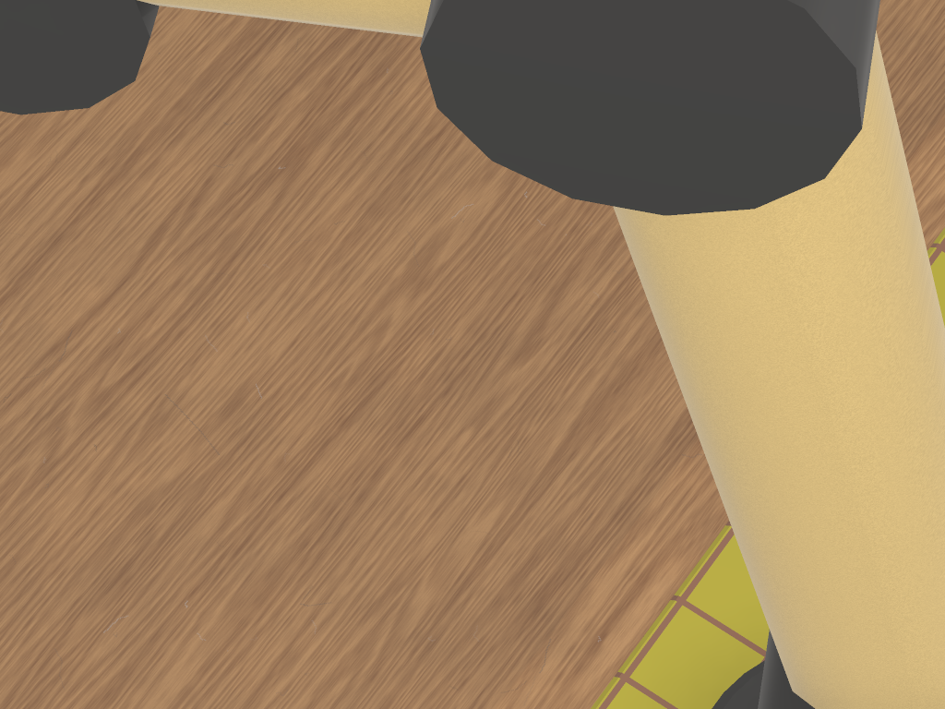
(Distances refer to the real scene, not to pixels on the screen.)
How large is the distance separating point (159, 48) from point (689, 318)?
1.404m

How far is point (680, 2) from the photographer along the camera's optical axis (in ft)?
2.113

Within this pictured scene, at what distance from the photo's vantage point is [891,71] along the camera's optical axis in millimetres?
2168

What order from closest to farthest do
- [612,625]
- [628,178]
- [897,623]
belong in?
[628,178], [897,623], [612,625]

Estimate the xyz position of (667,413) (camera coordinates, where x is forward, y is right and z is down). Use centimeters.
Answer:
(202.1, 12.8, 3.8)

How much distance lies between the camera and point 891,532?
2.851 ft

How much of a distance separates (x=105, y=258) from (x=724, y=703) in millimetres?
1015

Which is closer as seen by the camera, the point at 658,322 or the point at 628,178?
the point at 628,178

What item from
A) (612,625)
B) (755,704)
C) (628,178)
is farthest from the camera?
(612,625)

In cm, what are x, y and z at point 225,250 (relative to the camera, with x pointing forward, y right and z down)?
(206.8, -16.5, -6.9)

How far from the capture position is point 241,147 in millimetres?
2110

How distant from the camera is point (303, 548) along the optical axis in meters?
1.959

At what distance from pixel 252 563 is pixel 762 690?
0.965m

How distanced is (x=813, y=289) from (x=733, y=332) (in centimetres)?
2.6

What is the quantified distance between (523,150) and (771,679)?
0.356m

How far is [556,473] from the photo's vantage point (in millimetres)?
1995

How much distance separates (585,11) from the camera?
653 millimetres

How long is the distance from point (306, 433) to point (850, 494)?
117.4 cm

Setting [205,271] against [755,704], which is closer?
[755,704]

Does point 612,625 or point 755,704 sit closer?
point 755,704

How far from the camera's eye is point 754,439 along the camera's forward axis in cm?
82.9

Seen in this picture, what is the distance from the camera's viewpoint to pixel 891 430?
0.830 m

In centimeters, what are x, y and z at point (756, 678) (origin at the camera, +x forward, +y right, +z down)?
(112.7, 10.4, 11.8)
